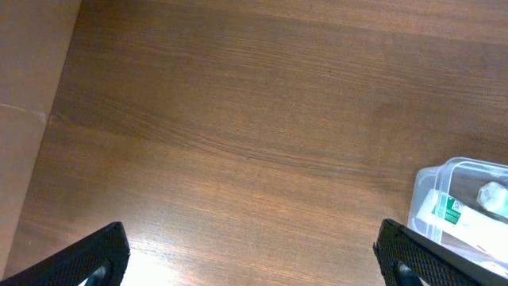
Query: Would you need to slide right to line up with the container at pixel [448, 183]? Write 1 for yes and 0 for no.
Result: 1
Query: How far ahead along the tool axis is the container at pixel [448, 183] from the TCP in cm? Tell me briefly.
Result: Still 20.5 centimeters.
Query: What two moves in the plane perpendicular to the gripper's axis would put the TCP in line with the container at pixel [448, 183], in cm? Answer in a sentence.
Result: You'd move 25.2 centimeters to the right and 12.0 centimeters down.
